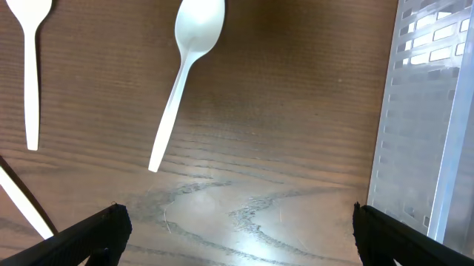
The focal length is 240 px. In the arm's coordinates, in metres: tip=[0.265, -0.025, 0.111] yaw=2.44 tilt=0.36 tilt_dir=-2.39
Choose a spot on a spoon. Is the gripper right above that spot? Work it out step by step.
Spoon: at (200, 18)
Spot straight below the gripper: (231, 156)
Gap right in the picture ≈ -0.027 m
Gap up in the picture ≈ 0.117 m
Picture right, in the arm's axes = (cos(yaw), sin(yaw)) = (cos(2.44), sin(2.44)) = (-0.764, 0.645)
Picture up, in the arm's axes = (-sin(yaw), cos(yaw)) = (-0.645, -0.764)
Move = gap right × picture right + gap up × picture up = -0.027 × (-0.764, 0.645) + 0.117 × (-0.645, -0.764) = (-0.055, -0.107) m
Goal = tip + move = (0.265, -0.025) + (-0.055, -0.107) = (0.210, -0.132) m
Distance to move = √((-0.055)² + (-0.107)²) = 0.120 m
Lined up (within 0.02 m)? 0.120 ≥ 0.02, so no
